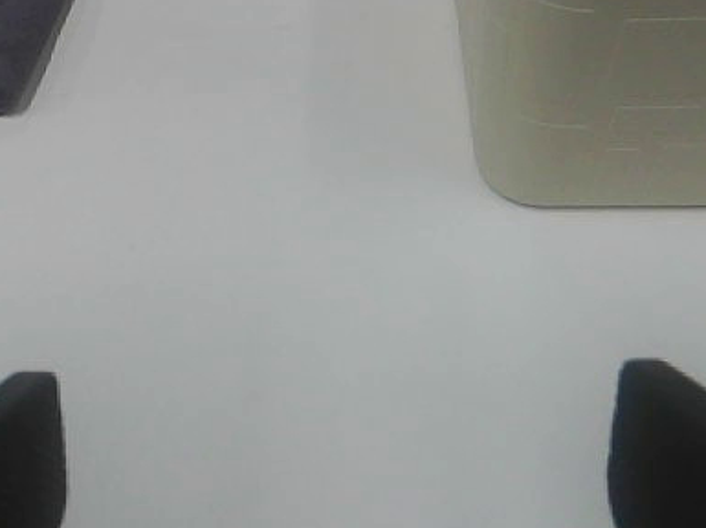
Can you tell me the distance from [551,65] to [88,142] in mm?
239

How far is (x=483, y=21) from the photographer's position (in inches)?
15.02

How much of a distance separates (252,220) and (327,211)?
3.7 cm

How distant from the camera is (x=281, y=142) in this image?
466 mm

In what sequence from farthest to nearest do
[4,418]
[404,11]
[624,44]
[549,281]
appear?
[404,11] → [549,281] → [624,44] → [4,418]

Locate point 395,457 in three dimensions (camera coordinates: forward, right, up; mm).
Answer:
(380, 17, -78)

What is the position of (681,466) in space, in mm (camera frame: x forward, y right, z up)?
(104, 36, -22)

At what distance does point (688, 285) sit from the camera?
16.60 inches

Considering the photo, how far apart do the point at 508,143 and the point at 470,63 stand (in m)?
0.061

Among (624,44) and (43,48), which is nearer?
(624,44)

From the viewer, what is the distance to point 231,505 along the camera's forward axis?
0.369 meters

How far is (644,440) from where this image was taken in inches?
4.43

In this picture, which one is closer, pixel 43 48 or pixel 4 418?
pixel 4 418

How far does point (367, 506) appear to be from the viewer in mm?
369

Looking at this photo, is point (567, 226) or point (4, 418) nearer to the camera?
point (4, 418)

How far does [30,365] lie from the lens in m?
0.399

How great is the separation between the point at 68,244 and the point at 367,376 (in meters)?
0.156

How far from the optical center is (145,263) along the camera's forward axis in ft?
1.400

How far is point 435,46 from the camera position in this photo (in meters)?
0.503

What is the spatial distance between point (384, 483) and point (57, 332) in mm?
157

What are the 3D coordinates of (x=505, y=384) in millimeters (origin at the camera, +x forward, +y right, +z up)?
(396, 64, -51)

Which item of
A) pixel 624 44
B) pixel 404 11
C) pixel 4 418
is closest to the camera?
pixel 4 418

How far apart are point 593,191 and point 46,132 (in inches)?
10.82
